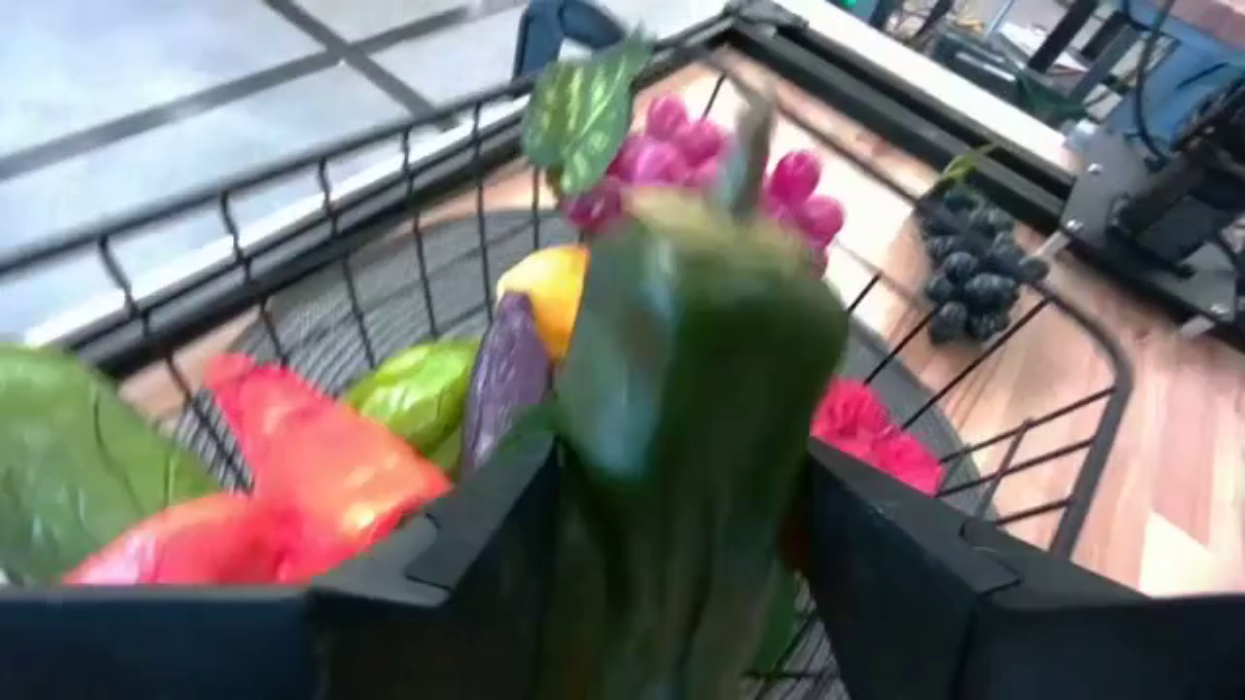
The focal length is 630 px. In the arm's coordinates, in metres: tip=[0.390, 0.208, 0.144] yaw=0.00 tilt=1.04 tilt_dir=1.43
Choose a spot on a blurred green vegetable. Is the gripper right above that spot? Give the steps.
Blurred green vegetable: pixel (693, 370)
Where the gripper would land: (684, 466)
Offset right in the image ≈ -0.008 m
Offset up in the image ≈ -0.004 m
Image right, in the arm's axes = (cos(yaw), sin(yaw)) = (cos(0.00), sin(0.00)) = (1.000, 0.000)
Image up, in the arm's axes = (-sin(yaw), cos(yaw)) = (0.000, 1.000)
Move = offset right * image right + offset up * image up = -0.008 * (1.000, 0.000) + (-0.004) * (0.000, 1.000) = (-0.008, -0.004) m
Target = tip + move = (0.390, 0.208) + (-0.008, -0.004) = (0.382, 0.204) m
Length of the move = sqrt((-0.008)^2 + (-0.004)^2) = 0.009 m
Lined up (within 0.02 m)? 0.009 < 0.02, so yes
